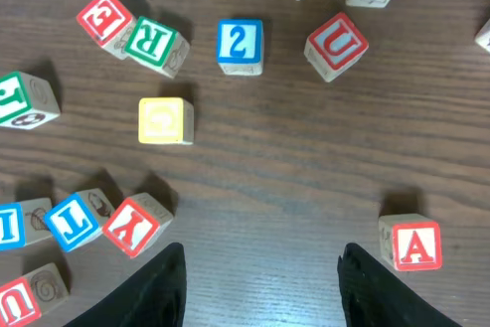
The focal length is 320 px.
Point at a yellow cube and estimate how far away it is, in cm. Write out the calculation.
Position in the image: (165, 112)
Edge pixels: (166, 97), (166, 143)
Size in the image = 143 - 97 = 46 px
True size ≈ 3.1 cm
Distance = focal length × true size / size in the image = 320 × 3.1 / 46 = 21.6 cm
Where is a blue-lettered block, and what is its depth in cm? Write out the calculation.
Position in the image: (241, 32)
Edge pixels: (240, 19), (240, 75)
Size in the image = 75 - 19 = 56 px
True size ≈ 3.7 cm
Distance = focal length × true size / size in the image = 320 × 3.7 / 56 = 21.1 cm
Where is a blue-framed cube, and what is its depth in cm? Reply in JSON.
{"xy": [0, 217], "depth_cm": 21.9}
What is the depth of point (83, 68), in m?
0.252
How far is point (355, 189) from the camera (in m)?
0.238
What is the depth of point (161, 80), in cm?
24.8
